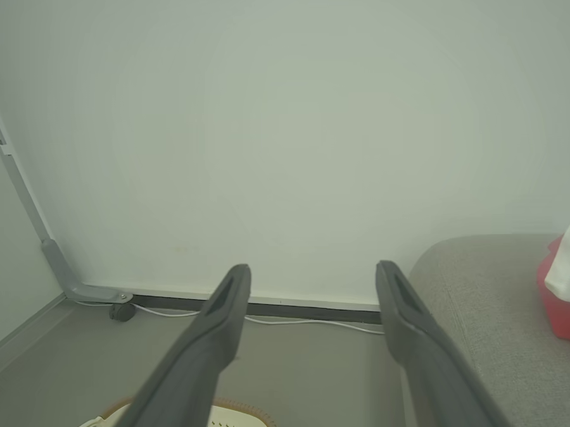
* **depth of the point at (x=465, y=180):** 60.6 centimetres
* **camera-to-point at (x=448, y=245) distance:** 49.6 centimetres
* **nearer to lens (the point at (x=224, y=58) / the point at (x=149, y=331)):** The point at (x=224, y=58)
